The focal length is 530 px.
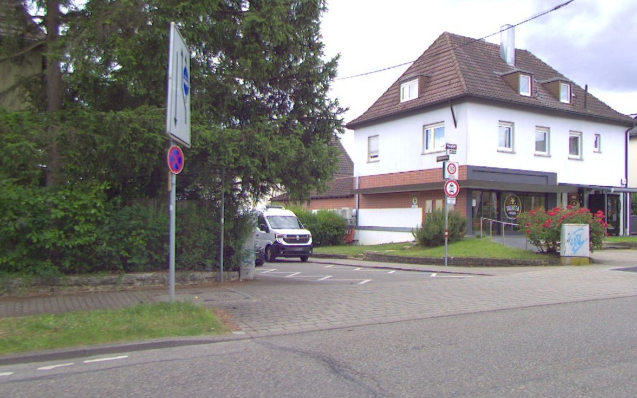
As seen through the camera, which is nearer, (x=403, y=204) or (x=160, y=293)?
(x=160, y=293)

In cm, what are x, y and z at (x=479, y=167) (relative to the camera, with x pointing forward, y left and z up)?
(2588, -768, 145)

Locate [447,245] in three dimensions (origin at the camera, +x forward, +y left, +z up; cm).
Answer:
(2091, -498, -175)

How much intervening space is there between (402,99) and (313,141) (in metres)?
19.5

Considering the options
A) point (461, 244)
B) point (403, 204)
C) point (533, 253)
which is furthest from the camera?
point (403, 204)

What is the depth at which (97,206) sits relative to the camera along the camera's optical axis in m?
9.86

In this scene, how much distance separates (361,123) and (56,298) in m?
25.9

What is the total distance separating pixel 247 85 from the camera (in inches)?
498

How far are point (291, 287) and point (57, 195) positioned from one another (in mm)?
4630

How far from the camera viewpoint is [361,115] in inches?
1281

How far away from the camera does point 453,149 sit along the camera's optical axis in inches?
1017

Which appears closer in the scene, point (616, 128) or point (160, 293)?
point (160, 293)

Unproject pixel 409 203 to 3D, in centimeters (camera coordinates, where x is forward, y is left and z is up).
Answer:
(2861, -485, -23)

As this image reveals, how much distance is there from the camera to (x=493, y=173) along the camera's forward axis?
26.3 m

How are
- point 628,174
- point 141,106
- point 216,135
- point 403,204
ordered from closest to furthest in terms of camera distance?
1. point 141,106
2. point 216,135
3. point 403,204
4. point 628,174

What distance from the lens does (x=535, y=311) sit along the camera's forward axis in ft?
27.9

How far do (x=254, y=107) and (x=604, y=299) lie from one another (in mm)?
8915

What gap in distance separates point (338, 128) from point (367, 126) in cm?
1895

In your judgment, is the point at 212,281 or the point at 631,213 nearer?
the point at 212,281

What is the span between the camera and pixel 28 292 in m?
9.02

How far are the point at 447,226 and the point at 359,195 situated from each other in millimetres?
10668

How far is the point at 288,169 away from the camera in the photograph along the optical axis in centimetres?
1178

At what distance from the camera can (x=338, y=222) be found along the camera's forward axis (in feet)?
106
